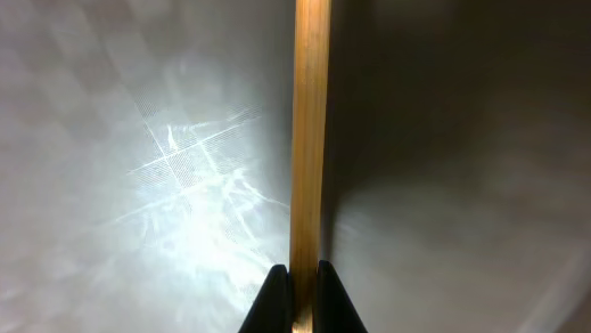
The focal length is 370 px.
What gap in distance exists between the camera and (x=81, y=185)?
123 mm

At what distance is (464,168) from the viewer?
113 millimetres

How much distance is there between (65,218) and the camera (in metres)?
0.13

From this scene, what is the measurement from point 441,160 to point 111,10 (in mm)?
106

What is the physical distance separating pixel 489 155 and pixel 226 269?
0.09 meters

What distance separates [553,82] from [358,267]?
0.08 meters

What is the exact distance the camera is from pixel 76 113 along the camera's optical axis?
0.12 meters

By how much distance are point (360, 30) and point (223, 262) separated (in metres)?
0.09

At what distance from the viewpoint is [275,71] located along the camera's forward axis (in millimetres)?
107

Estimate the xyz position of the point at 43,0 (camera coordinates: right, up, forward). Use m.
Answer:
(-0.072, 0.048, 0.104)

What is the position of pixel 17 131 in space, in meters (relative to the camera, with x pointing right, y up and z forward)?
(-0.090, 0.011, 0.118)

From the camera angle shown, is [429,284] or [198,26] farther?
[429,284]

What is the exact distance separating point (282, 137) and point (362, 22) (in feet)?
0.13

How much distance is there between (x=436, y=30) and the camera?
0.10m

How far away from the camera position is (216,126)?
113mm

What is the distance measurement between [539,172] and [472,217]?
0.02 m

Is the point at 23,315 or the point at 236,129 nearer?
the point at 236,129

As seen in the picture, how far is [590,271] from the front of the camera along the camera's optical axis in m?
0.12

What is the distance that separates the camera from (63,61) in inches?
4.31

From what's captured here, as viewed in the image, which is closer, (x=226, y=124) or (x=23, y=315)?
(x=226, y=124)

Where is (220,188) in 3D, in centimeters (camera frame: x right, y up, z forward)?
(-2.4, -0.7, 12.0)
